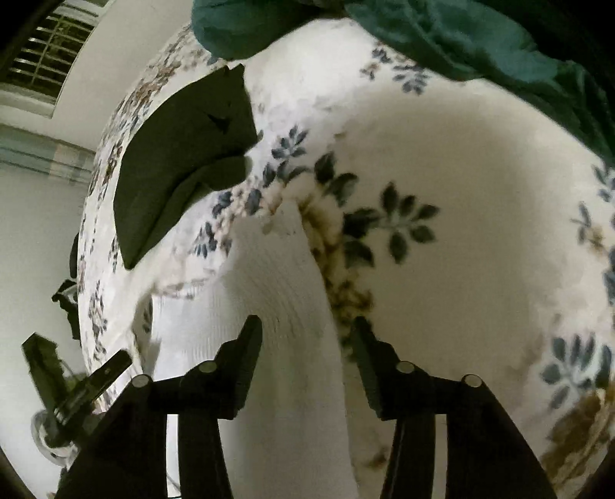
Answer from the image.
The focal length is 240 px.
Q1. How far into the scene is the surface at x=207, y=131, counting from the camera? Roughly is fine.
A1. roughly 10 inches

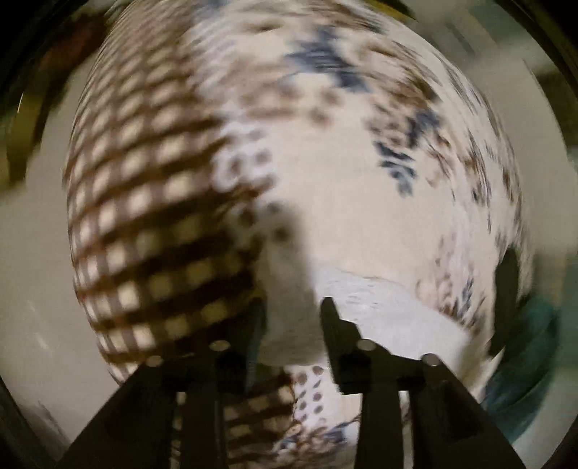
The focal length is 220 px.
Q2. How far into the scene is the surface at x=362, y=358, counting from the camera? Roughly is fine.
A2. roughly 3 inches

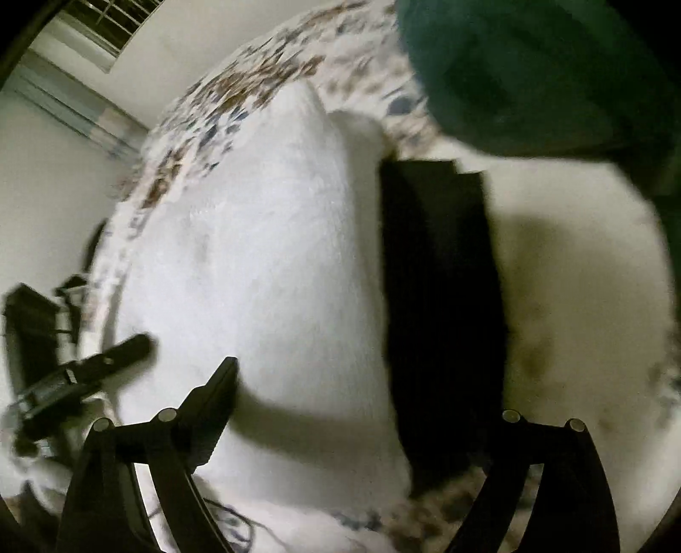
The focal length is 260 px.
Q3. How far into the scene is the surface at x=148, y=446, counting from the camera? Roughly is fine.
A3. roughly 2 inches

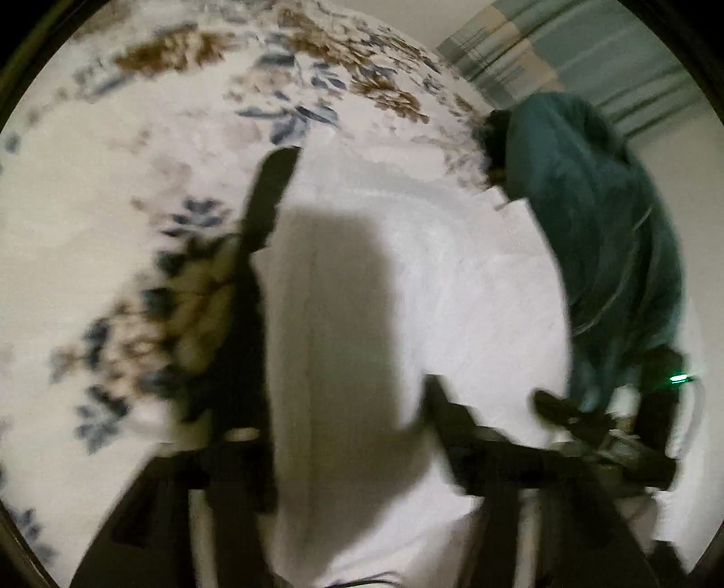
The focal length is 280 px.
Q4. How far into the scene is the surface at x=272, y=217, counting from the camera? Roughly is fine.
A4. roughly 6 inches

